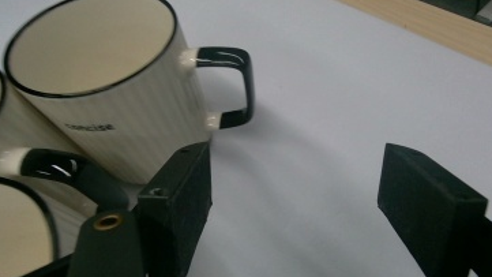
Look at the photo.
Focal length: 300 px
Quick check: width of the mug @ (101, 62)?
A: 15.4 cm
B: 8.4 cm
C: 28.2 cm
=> B
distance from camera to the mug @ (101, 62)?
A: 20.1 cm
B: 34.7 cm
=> A
